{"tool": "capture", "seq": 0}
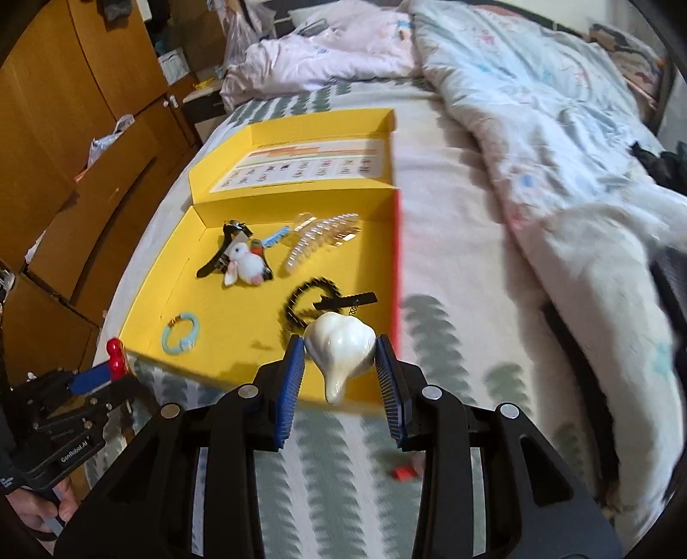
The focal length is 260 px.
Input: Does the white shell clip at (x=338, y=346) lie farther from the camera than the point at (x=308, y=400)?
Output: Nope
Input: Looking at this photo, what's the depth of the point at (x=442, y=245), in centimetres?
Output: 31.9
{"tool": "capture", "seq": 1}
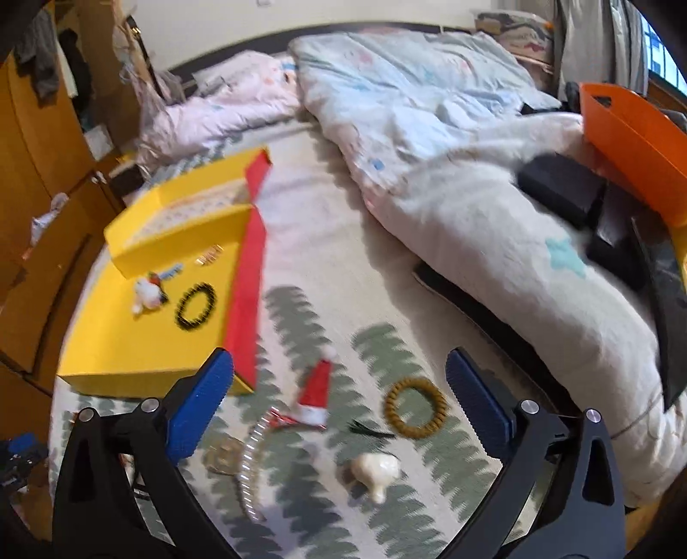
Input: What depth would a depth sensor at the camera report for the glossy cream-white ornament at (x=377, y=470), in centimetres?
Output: 14.8
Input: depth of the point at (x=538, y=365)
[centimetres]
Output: 20.6
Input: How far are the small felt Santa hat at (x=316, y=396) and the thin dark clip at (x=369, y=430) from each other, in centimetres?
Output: 5.3
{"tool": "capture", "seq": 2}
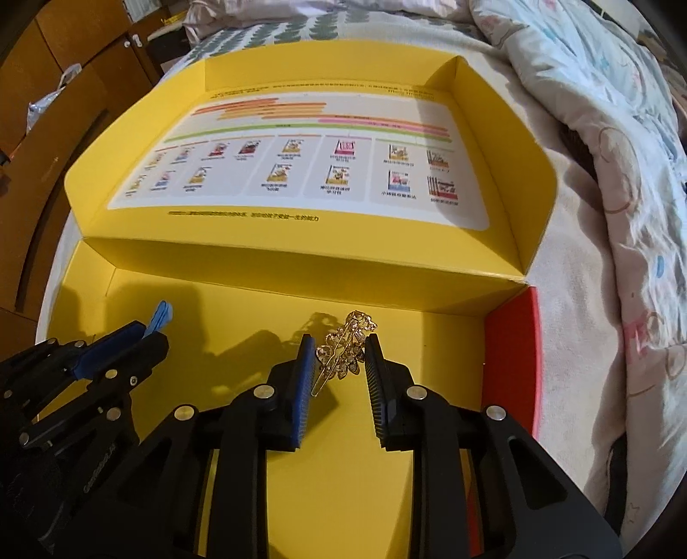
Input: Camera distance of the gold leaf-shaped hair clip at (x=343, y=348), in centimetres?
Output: 12.7
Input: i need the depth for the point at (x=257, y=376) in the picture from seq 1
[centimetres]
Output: 23.6
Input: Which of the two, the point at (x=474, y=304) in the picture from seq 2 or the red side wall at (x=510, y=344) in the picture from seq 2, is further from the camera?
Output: point at (x=474, y=304) in the picture from seq 2
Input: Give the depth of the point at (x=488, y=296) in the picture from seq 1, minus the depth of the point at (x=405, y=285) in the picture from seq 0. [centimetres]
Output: -8.9
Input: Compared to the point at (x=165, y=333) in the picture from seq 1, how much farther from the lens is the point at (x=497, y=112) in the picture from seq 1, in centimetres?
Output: 35.2
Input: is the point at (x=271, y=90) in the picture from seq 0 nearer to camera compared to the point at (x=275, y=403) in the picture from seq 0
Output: Nope
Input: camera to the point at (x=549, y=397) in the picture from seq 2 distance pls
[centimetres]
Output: 13.1
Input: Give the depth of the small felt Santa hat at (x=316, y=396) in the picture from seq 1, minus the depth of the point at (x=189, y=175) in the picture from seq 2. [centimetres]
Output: 3.9
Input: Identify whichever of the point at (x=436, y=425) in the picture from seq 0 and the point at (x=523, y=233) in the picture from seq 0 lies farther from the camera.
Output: point at (x=523, y=233) in the picture from seq 0
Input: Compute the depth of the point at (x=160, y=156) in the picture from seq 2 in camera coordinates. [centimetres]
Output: 18.2
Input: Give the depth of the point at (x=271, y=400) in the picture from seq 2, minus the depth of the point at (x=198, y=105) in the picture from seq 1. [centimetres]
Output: -68.0
